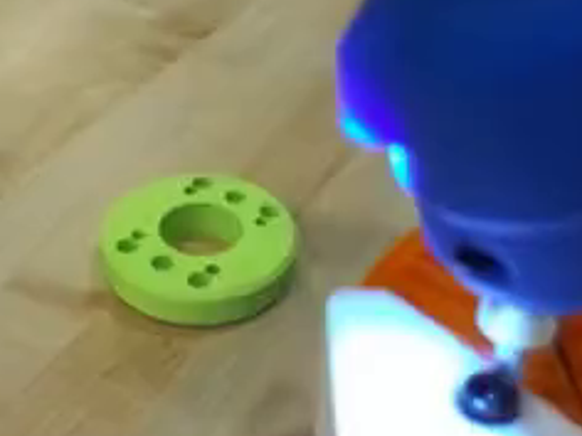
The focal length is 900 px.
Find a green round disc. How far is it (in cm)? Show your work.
Location: (200, 240)
Edges: (102, 251), (294, 251)
Size in pixels = 294 - 102 = 192 px
True size ≈ 8.5 cm
Distance from the camera = focal length * true size / size in pixels = 900 * 8.5 / 192 = 39.8 cm
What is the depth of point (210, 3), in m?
0.640
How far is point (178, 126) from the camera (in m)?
0.511
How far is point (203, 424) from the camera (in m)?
0.346
